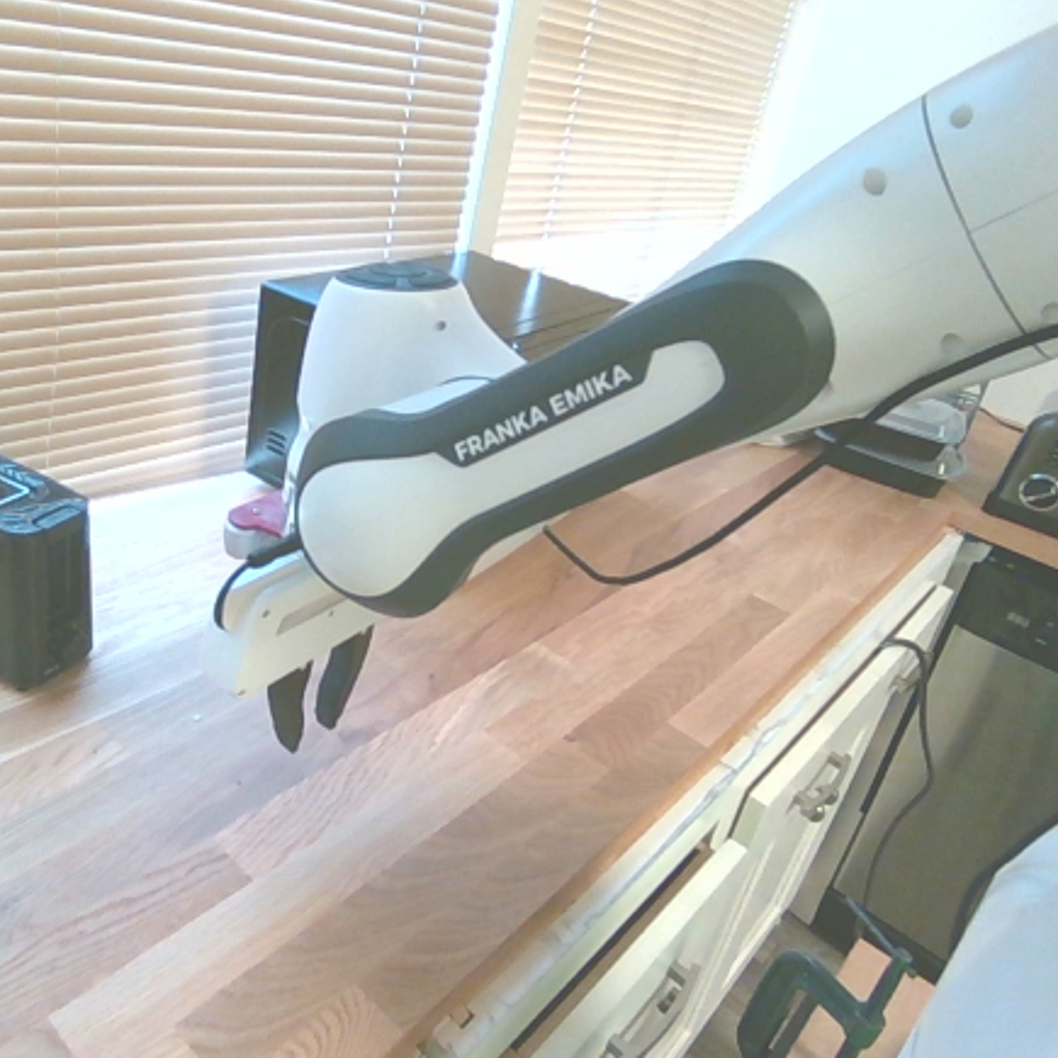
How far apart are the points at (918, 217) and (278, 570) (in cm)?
37.5
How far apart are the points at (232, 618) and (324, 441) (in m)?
0.158
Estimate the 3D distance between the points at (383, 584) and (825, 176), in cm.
24.1
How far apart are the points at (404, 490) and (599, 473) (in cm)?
8.6
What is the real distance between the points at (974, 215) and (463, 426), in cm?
19.5
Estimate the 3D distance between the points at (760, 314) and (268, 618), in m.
0.331
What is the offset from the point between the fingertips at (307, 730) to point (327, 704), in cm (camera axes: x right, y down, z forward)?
1.4, -1.8, 0.4
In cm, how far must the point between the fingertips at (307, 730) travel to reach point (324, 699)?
2.5
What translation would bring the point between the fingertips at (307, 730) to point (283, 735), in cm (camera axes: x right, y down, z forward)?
-1.4, -0.3, -2.6
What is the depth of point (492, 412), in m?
0.394
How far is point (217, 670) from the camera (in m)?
0.572
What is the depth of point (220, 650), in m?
0.567
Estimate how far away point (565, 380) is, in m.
0.376
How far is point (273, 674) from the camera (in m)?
0.594
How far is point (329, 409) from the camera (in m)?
0.535
